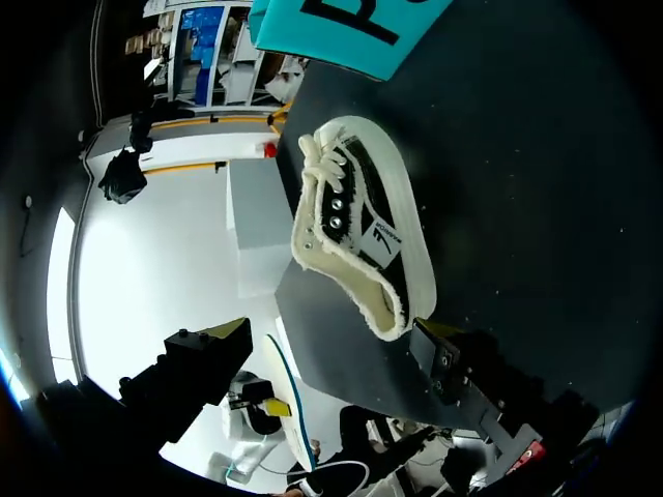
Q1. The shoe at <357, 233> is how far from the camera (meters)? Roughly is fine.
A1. 0.18

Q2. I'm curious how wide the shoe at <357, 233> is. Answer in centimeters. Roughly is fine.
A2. 14

